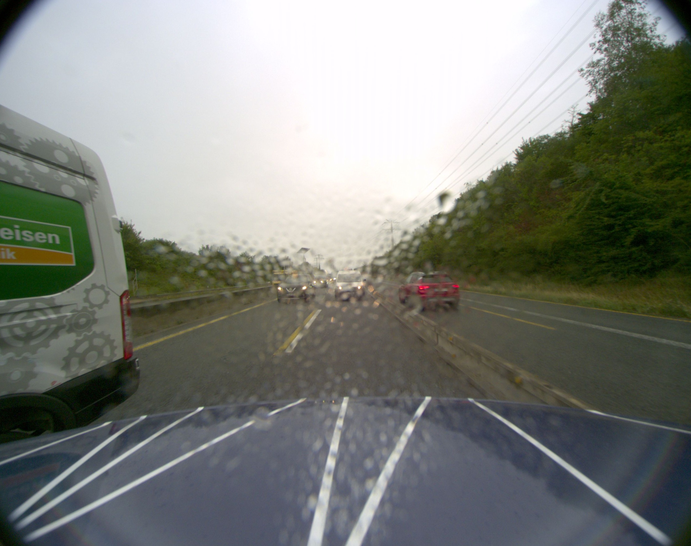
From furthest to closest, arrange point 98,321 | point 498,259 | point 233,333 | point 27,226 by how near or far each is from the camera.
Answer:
point 498,259 > point 233,333 > point 98,321 > point 27,226

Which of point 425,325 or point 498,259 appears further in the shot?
point 498,259

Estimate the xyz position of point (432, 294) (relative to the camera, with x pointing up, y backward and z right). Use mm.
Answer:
(-601, -7677, 2723)

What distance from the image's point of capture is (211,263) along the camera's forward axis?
58.4 meters

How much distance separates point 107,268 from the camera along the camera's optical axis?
210 centimetres

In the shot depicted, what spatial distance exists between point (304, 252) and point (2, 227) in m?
43.8

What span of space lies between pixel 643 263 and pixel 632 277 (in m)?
0.91

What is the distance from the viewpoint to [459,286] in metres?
6.89

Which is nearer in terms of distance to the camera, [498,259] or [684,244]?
[684,244]

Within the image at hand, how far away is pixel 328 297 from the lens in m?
17.6

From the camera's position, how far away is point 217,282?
53618 mm

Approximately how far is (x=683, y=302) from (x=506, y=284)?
31.7ft

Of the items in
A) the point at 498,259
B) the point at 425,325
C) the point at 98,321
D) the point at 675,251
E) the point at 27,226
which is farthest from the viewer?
the point at 498,259

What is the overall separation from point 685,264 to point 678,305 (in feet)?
6.71

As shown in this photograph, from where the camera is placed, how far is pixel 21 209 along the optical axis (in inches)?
62.5

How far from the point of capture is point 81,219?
1.96 metres

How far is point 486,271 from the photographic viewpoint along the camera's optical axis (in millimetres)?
20492

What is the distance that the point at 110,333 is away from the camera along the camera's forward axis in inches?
80.2

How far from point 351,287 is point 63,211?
12.4 metres

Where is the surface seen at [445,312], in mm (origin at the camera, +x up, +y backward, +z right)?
(-1014, -6792, 2745)

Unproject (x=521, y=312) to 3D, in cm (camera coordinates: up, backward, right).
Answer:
(-137, -899, 648)

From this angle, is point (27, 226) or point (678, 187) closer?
point (27, 226)

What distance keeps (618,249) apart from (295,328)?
15.0 metres
